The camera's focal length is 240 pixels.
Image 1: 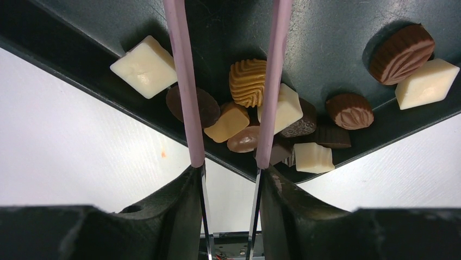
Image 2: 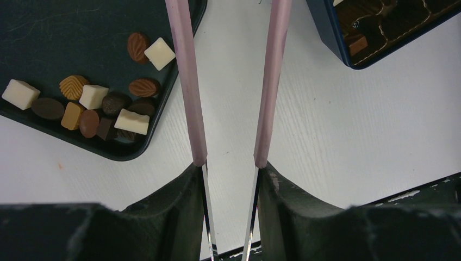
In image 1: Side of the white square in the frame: left.
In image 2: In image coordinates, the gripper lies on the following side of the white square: right.
